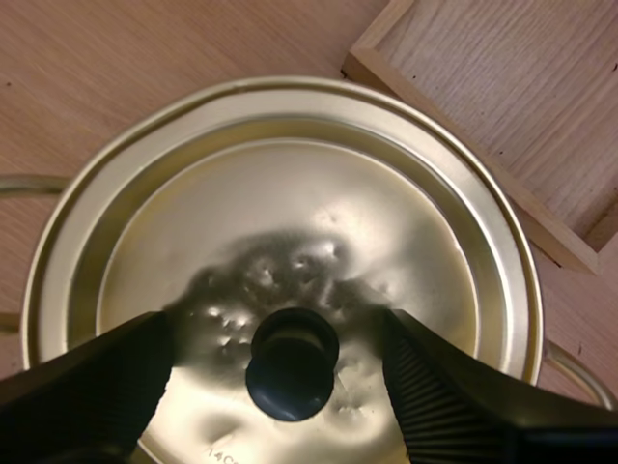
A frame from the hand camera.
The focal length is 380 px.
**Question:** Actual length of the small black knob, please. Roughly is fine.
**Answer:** 3 centimetres.

